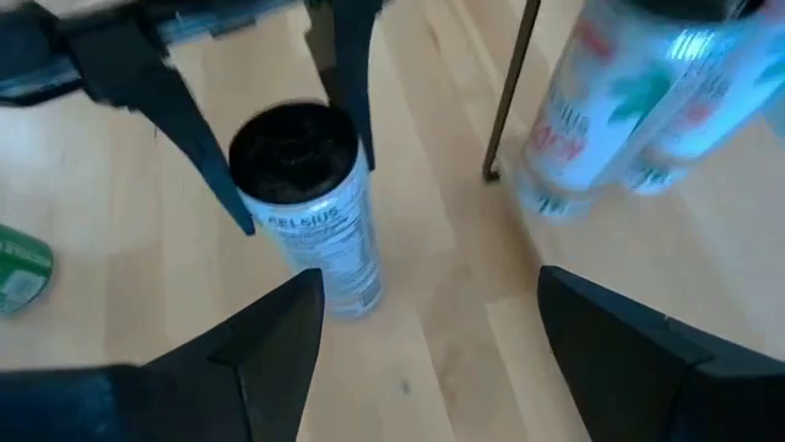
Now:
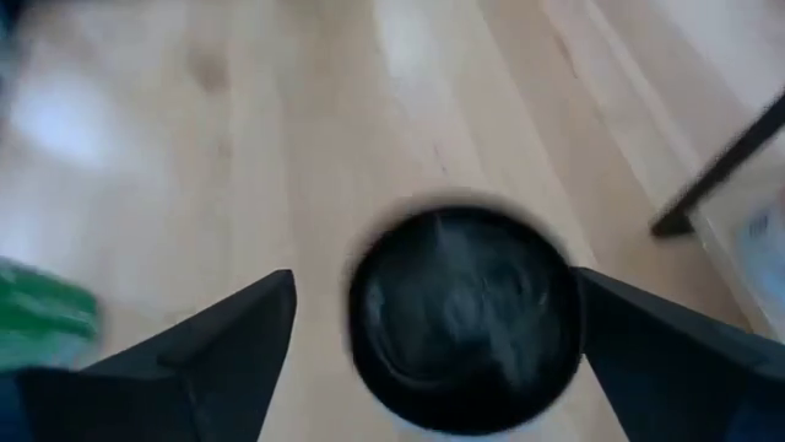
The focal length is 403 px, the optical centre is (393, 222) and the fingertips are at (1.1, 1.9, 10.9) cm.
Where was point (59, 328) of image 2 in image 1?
[18, 264]
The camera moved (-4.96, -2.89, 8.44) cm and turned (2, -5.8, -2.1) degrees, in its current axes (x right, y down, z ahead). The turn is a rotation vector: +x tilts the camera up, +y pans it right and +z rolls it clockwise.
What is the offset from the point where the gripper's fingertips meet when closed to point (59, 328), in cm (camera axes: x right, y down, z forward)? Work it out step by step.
In image 1: (18, 264)
Lens distortion: small
Corrected for the turn = (18, 264) rotated by (-2, 5.8, 2.1) degrees = (85, 262)
Parallax in y = 262 - 328 = -66 px
Pixels from centre = 262 - 222 = 40 px
Depth = (focal length × move down - pixels from centre × move ahead) / parallax = (403 × (-2.89) - 40 × 8.44) / (-66) = (-1164.67 - 337.6) / (-66) = -1502.27 / (-66) = 22.8 cm
Right of the camera ≈ -19.2 cm
Down from the camera ≈ 6.0 cm
From the fingertips = (right, down, depth) - fingertips = (-19.2, 6.0, 22.8) - (1.1, 1.9, 10.9) = (-20.3, 4.1, 11.9) cm
Between the fingers? no
